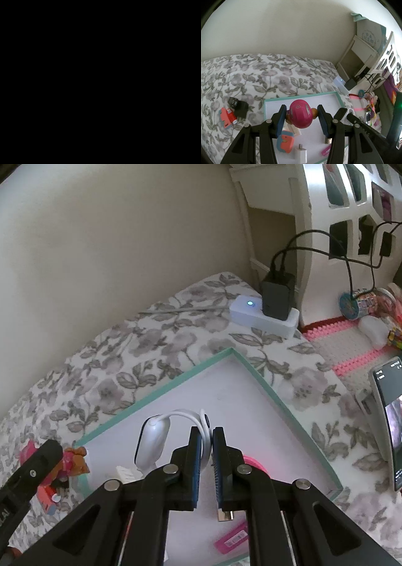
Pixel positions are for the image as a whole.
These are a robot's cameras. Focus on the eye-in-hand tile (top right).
In the real world, how wide is the pink helmet at x=300, y=115, in centimeters? Tell me briefly.
Roughly 3.1 centimeters.

Give me the range from the camera to the pink helmet at x=300, y=115. Give it in centimeters. Tell me briefly.
About 9.1 centimeters.

